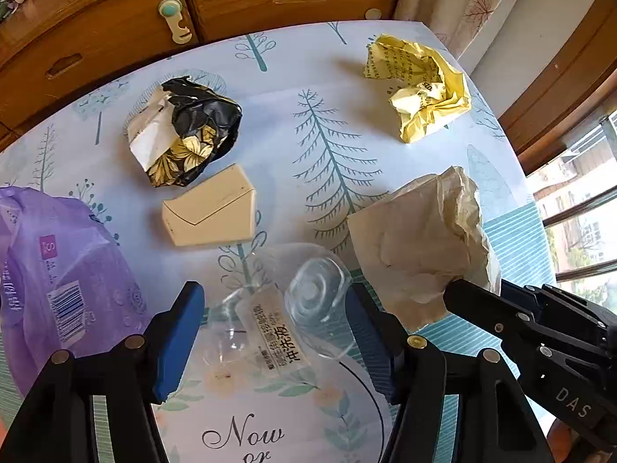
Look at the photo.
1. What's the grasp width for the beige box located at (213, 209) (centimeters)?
4.2 centimeters
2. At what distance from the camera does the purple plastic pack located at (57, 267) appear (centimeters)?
11.4 centimeters
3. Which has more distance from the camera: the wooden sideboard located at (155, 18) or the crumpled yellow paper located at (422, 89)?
the wooden sideboard
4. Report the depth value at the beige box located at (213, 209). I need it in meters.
0.163 meters
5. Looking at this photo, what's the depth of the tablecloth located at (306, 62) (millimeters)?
221 millimeters
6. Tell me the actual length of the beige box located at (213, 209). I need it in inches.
2.3 inches
